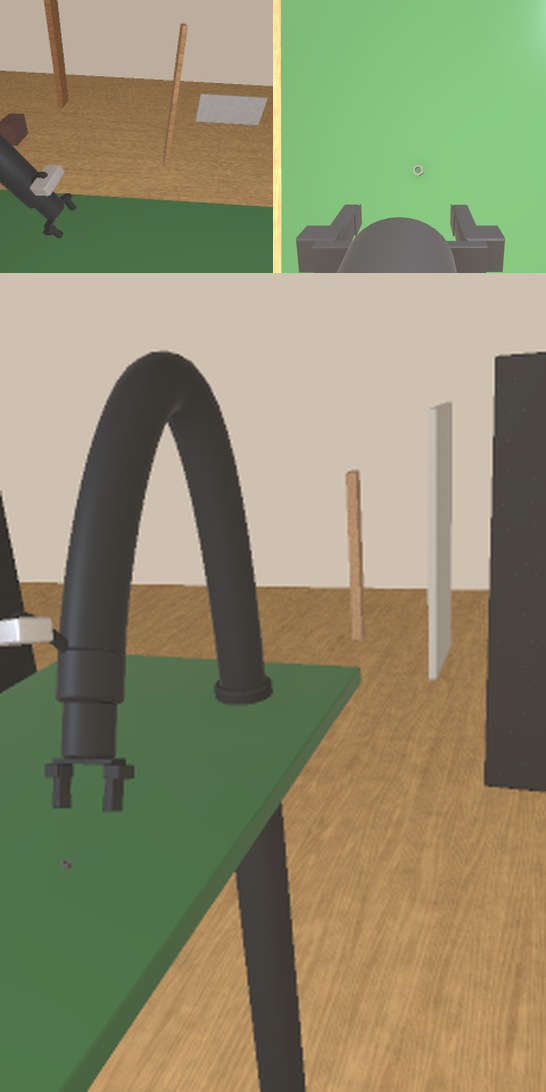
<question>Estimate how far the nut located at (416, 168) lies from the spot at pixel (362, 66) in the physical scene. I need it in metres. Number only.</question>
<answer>0.143</answer>
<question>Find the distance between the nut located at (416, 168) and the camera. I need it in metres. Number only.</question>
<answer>0.227</answer>
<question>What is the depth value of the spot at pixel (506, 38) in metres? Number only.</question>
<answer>0.246</answer>
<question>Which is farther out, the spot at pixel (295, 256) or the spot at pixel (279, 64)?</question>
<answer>spot at pixel (279, 64)</answer>
